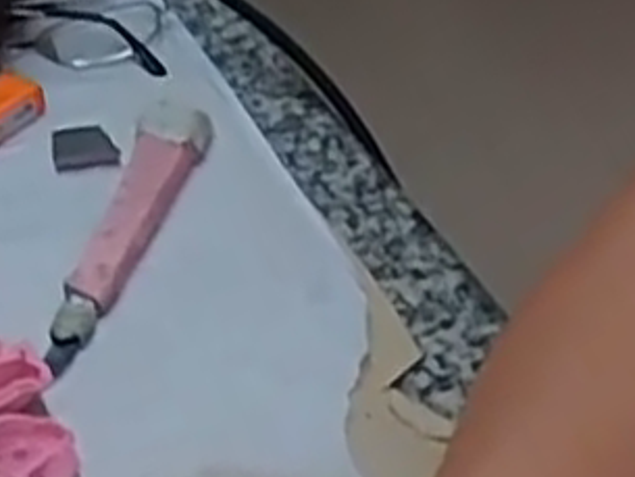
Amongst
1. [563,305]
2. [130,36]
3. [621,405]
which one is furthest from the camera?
[130,36]

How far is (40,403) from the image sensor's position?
411 millimetres

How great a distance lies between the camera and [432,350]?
442 millimetres

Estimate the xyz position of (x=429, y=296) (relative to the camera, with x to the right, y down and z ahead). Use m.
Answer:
(0.035, 0.019, 0.462)

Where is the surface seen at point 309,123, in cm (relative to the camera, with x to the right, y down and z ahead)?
(-0.4, -4.4, 54.2)

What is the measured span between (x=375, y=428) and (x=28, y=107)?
208 millimetres

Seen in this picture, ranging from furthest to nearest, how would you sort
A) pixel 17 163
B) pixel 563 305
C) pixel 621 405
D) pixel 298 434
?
pixel 17 163
pixel 298 434
pixel 563 305
pixel 621 405

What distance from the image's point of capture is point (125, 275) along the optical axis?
46.5cm

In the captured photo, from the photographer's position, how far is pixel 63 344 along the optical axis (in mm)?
439

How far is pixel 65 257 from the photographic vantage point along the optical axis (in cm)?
50.8

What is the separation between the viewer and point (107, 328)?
17.57 inches

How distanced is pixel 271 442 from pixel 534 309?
0.087 metres

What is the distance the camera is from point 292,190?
505mm

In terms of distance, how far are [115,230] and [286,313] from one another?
0.068m

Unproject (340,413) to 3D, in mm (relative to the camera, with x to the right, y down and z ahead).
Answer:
(6, 51, 418)

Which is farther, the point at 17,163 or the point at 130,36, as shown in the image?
the point at 130,36

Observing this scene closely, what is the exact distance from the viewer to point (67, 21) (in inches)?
23.30

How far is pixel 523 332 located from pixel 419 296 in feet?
0.312

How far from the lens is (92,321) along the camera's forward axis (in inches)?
17.68

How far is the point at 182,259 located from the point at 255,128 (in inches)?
3.28

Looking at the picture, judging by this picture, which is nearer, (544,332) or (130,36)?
(544,332)

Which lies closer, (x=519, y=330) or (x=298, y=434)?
(x=519, y=330)

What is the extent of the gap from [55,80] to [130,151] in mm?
63
